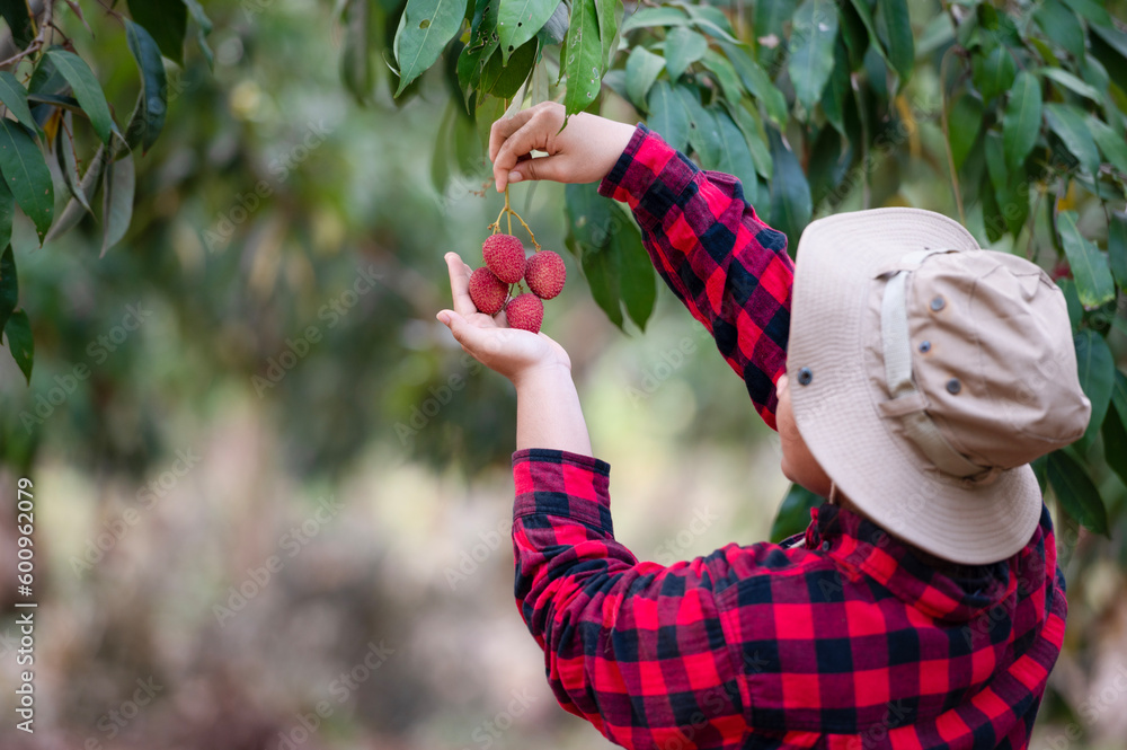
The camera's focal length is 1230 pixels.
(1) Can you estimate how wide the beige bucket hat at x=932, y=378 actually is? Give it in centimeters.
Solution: Around 28.5 cm, I'd say.
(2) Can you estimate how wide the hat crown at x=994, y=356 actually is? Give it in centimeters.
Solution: Around 16.2 cm, I'd say.
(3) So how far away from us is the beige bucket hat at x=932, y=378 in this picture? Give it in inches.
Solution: 35.5 in from the camera.
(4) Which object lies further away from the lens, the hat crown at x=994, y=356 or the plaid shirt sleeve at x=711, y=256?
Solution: The plaid shirt sleeve is further.
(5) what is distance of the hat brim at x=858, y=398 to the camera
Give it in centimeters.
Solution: I'd say 94.7 cm.
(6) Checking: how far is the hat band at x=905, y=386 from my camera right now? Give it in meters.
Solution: It's 0.916 m away.
